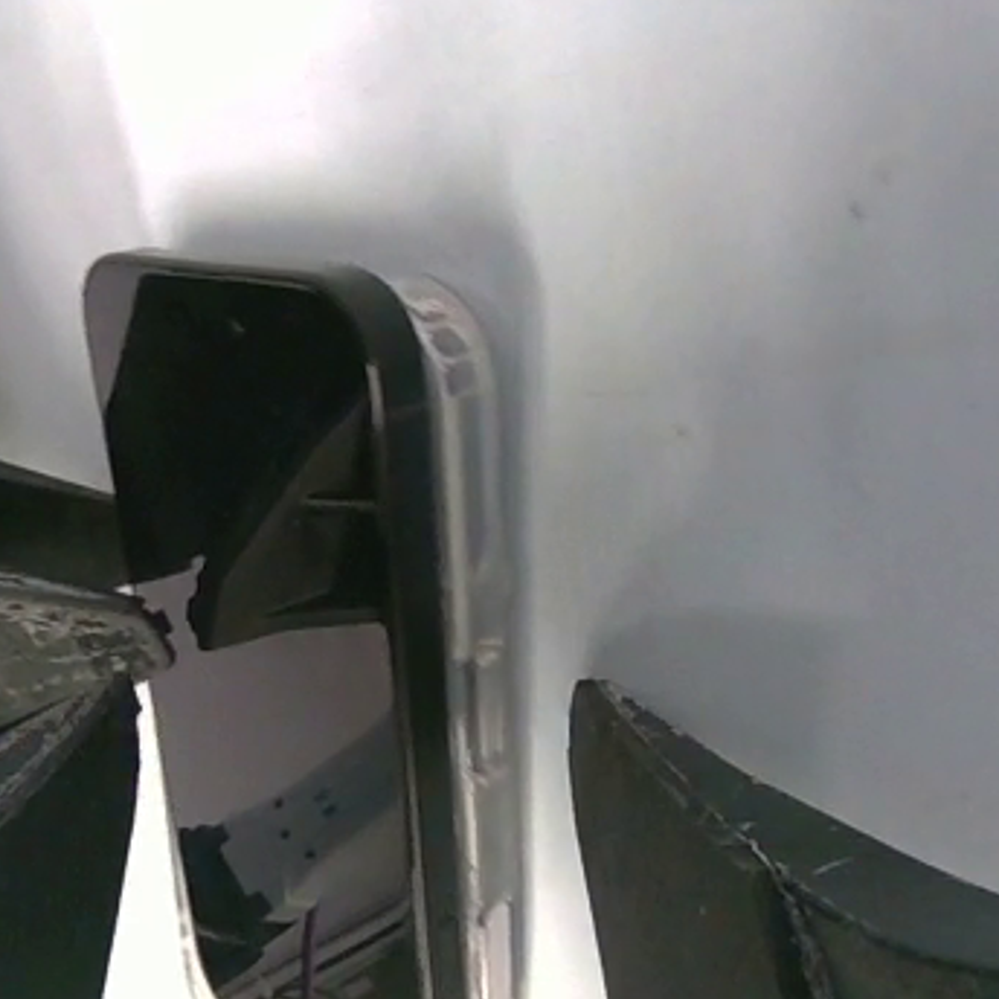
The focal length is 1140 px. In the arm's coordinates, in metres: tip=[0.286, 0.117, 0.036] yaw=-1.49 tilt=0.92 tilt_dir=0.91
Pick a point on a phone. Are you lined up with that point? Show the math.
Phone: at (303, 448)
Spot straight below the gripper: (377, 689)
Gap right in the picture ~ -0.007 m
Gap up in the picture ~ 0.033 m
Picture right, in the arm's axes = (cos(yaw), sin(yaw)) = (cos(-1.49), sin(-1.49)) = (0.081, -0.997)
Picture up, in the arm's axes = (-sin(yaw), cos(yaw)) = (0.997, 0.081)
Move = gap right * picture right + gap up * picture up = -0.007 * (0.081, -0.997) + 0.033 * (0.997, 0.081) = (0.032, 0.010) m
Target = tip + move = (0.286, 0.117) + (0.032, 0.010) = (0.318, 0.127) m
Length of the move = sqrt(0.032**2 + 0.010**2) = 0.034 m
Lined up (within 0.02 m)? 0.034 >= 0.02, so no
